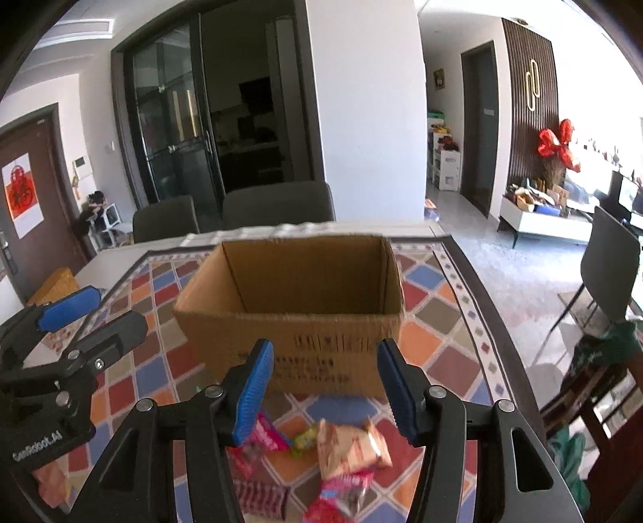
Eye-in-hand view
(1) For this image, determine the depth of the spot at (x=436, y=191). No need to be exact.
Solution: Roughly 10 ft.
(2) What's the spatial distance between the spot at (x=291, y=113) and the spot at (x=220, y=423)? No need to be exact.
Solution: Roughly 5 ft.
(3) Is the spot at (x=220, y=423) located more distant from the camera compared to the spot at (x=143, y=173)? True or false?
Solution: False.
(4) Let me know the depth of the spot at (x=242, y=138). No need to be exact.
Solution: Roughly 9 ft.
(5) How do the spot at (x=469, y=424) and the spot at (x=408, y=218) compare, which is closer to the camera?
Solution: The spot at (x=469, y=424).
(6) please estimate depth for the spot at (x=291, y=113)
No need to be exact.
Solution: Roughly 4 ft.
